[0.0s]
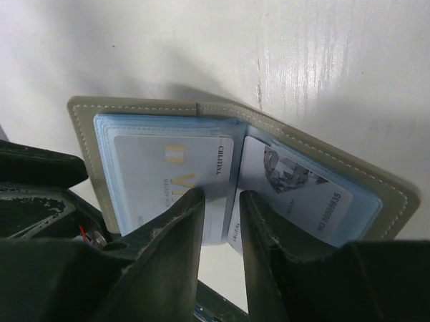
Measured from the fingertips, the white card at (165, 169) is 3.3 centimetres away.
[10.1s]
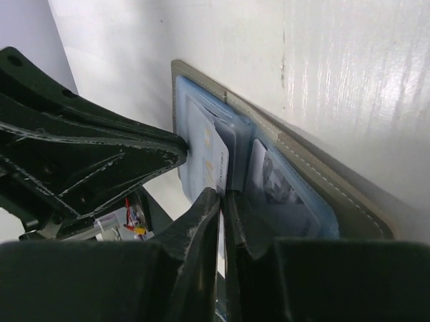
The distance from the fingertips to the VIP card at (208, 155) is 2.5 centimetres.
